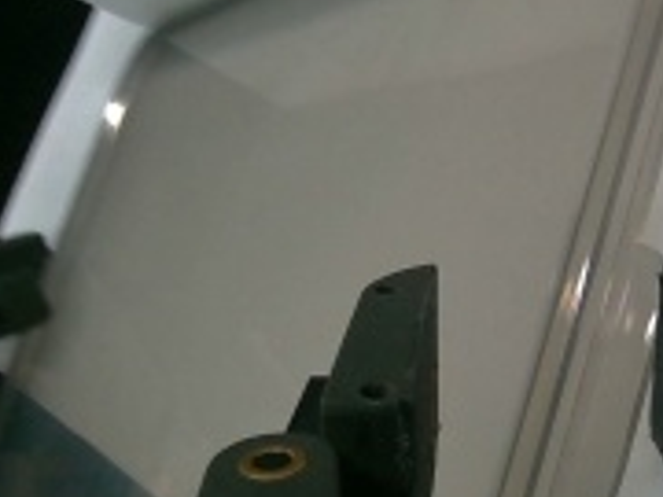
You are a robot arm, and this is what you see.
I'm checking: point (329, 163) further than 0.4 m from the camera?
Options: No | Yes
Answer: No
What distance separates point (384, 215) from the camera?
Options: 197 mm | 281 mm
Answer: 197 mm
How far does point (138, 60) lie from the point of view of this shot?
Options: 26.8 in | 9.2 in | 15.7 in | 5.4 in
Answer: 15.7 in
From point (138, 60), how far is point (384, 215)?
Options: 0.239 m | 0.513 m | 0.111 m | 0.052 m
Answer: 0.239 m
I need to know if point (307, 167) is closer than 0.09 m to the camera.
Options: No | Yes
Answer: No
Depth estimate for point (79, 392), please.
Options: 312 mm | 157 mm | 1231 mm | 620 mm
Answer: 312 mm
